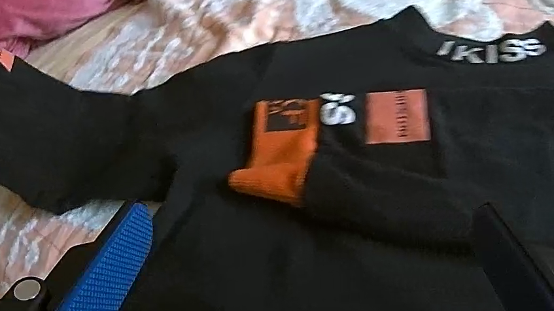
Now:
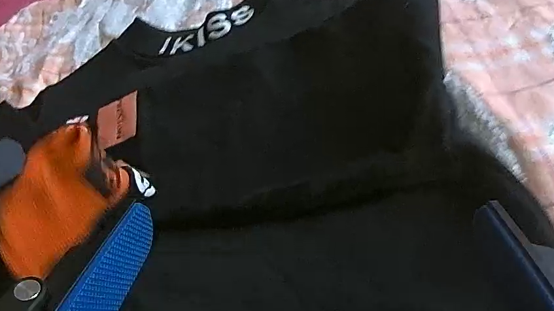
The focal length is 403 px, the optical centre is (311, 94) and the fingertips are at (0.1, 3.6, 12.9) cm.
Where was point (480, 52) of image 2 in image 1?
out of view
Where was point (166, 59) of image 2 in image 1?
[448, 63]
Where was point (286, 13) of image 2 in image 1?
out of view
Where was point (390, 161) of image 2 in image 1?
out of view
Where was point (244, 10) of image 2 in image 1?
[534, 43]
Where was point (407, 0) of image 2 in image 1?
out of view
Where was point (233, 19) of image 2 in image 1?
[525, 48]
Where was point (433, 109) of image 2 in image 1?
out of view
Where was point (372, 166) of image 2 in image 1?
out of view
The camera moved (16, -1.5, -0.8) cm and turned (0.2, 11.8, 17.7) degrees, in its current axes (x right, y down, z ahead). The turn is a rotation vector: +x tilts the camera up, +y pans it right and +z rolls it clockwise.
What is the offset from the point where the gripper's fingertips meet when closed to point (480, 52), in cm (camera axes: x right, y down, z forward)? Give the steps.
Same point in image 1: out of view, so can't triangulate
Estimated depth ≈ 24.5 cm
Right of the camera ≈ 11.0 cm
Down from the camera ≈ -2.7 cm
Offset = (right, down, depth) − fingertips = (11.0, -2.7, 24.5) − (0.1, 3.6, 12.9) = (10.9, -6.3, 11.6) cm
Between the fingers? no
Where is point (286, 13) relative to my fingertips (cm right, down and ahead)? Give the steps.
Same point in image 1: out of view, so can't triangulate
Estimated depth ≈ 31.8 cm
Right of the camera ≈ -2.1 cm
Down from the camera ≈ -6.5 cm
Offset = (right, down, depth) − fingertips = (-2.1, -6.5, 31.8) − (0.1, 3.6, 12.9) = (-2.2, -10.1, 18.9) cm
Between the fingers? no
